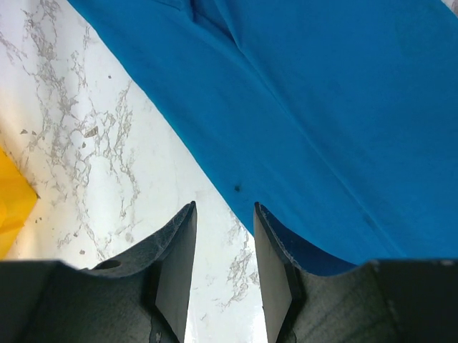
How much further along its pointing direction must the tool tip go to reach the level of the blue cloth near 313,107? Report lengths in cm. 10.9 cm from the fingertips.
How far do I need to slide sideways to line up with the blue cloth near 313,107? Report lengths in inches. 2.9 in right, roughly.
